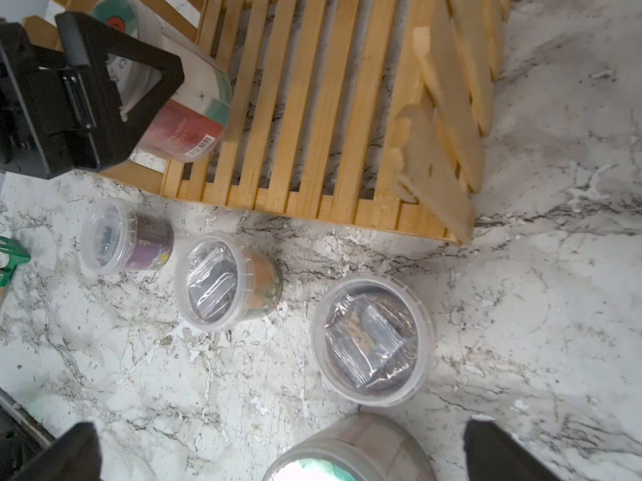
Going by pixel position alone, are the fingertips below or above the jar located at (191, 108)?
Below
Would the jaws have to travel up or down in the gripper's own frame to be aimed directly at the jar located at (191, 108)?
Up
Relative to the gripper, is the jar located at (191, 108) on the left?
Yep
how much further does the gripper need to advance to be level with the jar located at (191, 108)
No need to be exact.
Approximately 0.21 metres
